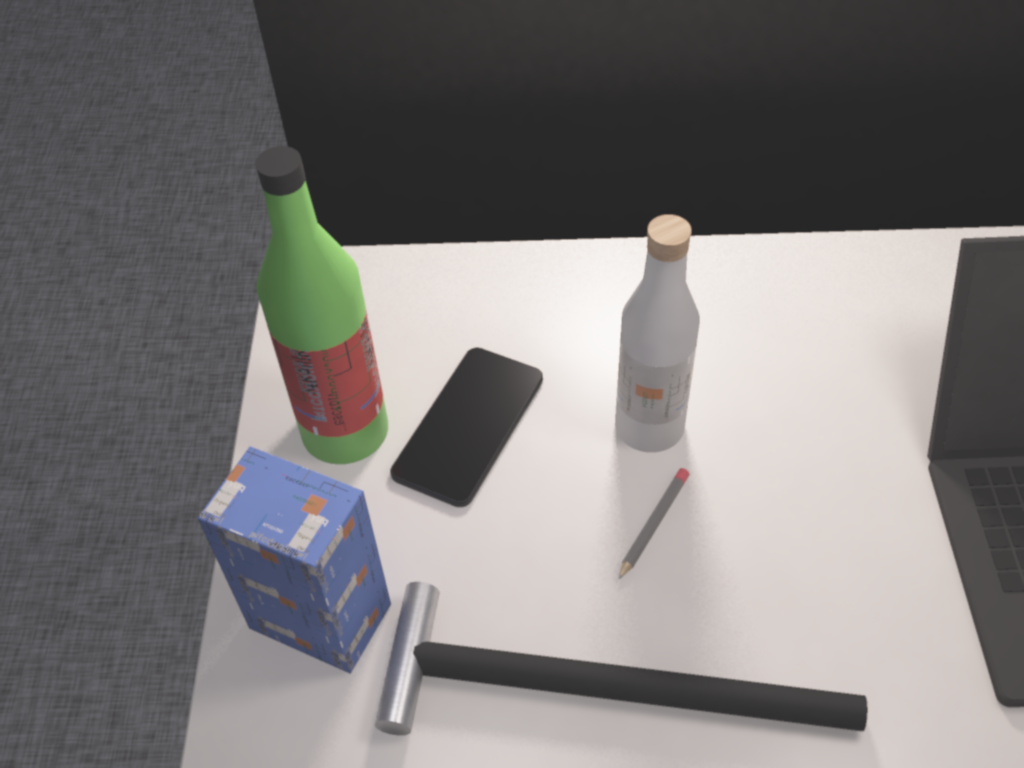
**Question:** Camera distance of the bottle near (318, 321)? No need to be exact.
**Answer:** about 84cm

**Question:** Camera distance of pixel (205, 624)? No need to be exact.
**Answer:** about 90cm

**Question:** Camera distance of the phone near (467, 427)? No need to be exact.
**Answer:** about 99cm

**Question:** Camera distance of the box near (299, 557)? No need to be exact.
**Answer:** about 74cm

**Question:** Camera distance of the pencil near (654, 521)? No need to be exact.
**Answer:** about 93cm

